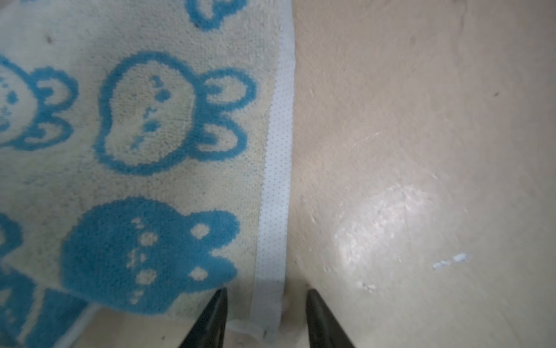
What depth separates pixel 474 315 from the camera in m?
0.091

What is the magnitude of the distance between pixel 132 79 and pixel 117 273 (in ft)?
0.282

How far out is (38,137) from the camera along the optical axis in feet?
0.316

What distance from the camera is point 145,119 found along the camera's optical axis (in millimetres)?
93

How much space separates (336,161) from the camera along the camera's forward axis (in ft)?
0.315

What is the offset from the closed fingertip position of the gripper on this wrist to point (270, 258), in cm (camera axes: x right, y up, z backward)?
(0.3, 0.9, -0.3)

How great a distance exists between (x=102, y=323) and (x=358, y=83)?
0.184 metres

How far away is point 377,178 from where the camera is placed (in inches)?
3.71

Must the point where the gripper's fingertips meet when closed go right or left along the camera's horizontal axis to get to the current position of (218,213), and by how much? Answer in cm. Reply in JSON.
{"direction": "left", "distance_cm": 2.2}

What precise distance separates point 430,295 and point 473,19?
0.121 m

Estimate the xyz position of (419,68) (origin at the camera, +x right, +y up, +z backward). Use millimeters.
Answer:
(72, 44, -91)

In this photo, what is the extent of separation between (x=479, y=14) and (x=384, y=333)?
5.75 inches

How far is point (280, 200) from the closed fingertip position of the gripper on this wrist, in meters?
0.037

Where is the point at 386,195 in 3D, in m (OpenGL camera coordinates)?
(0.058, -0.012, -0.094)

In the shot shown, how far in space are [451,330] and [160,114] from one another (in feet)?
0.549

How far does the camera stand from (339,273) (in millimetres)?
97

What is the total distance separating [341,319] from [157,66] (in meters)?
0.147

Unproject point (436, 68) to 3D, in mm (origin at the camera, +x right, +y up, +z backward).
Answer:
(79, 43, -91)

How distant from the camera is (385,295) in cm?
9.5

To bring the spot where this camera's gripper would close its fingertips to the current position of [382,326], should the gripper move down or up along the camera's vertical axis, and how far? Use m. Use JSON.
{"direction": "down", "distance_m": 0.021}

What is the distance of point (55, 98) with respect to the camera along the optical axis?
9.6 centimetres

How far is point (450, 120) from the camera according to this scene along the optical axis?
90 mm
